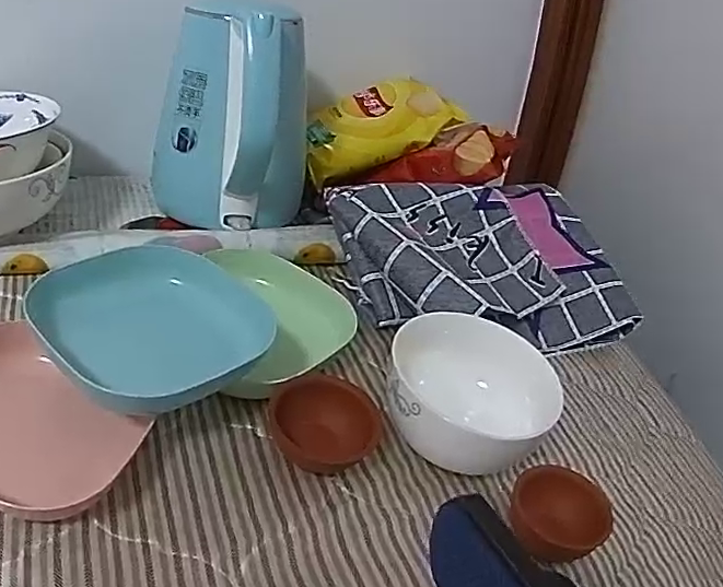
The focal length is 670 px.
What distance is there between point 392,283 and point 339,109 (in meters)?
0.252

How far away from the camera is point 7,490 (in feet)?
1.073

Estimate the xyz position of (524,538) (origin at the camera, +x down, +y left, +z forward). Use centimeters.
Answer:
(14.3, -10.6, 38.4)

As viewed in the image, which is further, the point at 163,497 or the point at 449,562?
the point at 163,497

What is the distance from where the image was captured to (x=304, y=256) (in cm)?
58.6

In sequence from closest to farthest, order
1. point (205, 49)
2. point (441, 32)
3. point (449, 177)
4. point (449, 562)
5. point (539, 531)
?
point (449, 562) → point (539, 531) → point (205, 49) → point (449, 177) → point (441, 32)

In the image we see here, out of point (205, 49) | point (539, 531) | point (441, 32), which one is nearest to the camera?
point (539, 531)

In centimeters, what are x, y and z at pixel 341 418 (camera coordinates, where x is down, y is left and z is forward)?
(8.0, 1.1, 43.3)

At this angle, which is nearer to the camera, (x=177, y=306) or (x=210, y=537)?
(x=210, y=537)

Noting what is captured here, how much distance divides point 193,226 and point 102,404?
27.8cm

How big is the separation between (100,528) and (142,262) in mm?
197

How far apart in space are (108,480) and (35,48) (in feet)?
1.529

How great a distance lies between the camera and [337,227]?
584 millimetres

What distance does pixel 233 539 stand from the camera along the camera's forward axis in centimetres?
35.1

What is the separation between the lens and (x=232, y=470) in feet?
1.287

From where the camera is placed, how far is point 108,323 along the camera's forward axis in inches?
16.49

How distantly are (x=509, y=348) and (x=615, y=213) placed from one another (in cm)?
39.9

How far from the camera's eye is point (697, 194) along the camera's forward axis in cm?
66.8

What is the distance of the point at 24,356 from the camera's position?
402mm

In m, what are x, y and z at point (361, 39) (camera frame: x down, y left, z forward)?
(-0.283, -0.012, 0.725)

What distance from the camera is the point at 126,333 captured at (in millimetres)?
415

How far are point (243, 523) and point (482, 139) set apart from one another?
1.488 feet

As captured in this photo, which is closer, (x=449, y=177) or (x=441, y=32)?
(x=449, y=177)
